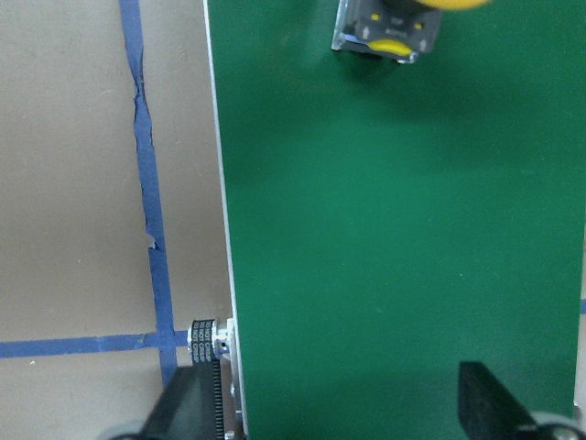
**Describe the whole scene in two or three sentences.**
A flat green board fills most of the view, lying over a brownish surface crossed by strips of blue tape. A grey object with yellow markings sits at the top of the board, and a black toothed part attached to metal is at its left edge. Dark, blurry gripper parts show at the bottom corners.

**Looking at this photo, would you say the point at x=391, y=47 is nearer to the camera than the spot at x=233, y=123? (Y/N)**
Y

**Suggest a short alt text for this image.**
Green board beside blue tape lines

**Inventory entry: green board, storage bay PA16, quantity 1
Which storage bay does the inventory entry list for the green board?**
The green board is listed in storage bay PA16.

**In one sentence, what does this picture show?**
It shows a close overhead view of a large green board on a brownish surface marked with blue tape, with a grey and yellow object near the top.

